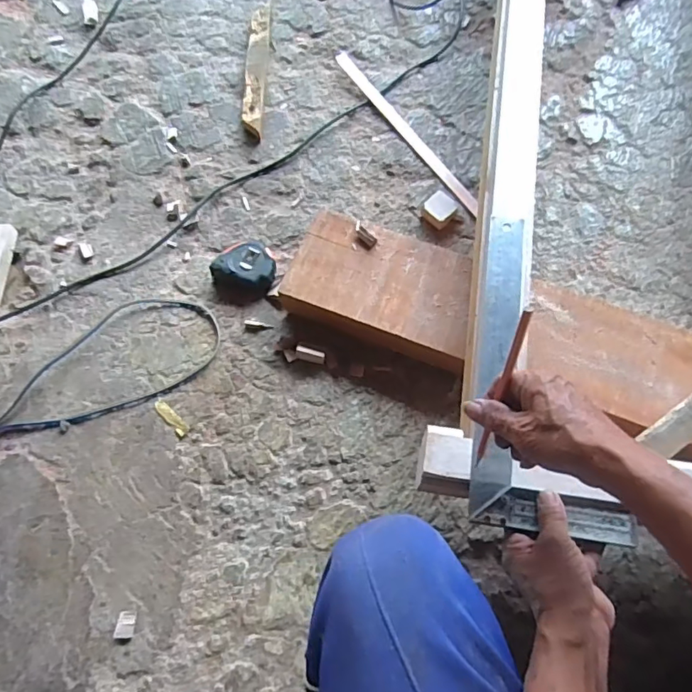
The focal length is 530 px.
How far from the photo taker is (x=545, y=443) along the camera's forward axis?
408 millimetres

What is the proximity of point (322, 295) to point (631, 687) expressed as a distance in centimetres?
59.5

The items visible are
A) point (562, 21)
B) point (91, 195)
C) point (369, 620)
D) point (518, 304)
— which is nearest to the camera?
point (369, 620)

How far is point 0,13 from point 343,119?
702 millimetres

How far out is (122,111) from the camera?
3.052 ft

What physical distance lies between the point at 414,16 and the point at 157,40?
477mm

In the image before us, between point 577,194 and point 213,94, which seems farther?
point 213,94

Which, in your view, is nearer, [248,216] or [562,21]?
[248,216]

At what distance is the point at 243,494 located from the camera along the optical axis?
2.249 feet

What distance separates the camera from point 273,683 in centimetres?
59.6

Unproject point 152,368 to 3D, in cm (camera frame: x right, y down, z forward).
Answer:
(-27.0, 3.1, 74.8)

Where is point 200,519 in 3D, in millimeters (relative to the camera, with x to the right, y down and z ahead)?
(-184, 220, 675)

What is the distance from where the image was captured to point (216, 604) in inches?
24.83

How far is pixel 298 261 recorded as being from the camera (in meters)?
0.75

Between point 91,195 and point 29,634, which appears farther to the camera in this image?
point 91,195

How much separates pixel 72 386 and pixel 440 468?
0.52 m

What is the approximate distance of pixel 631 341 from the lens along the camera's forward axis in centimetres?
68.2

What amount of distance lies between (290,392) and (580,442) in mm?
428

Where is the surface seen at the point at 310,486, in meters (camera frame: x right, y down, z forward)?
(-0.046, 0.181, 0.685)

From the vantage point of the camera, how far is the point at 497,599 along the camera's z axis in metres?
0.63

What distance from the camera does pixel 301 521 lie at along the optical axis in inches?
26.31

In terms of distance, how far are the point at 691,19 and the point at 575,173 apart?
42.6 cm

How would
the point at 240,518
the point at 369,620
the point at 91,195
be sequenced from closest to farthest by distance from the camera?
the point at 369,620 → the point at 240,518 → the point at 91,195
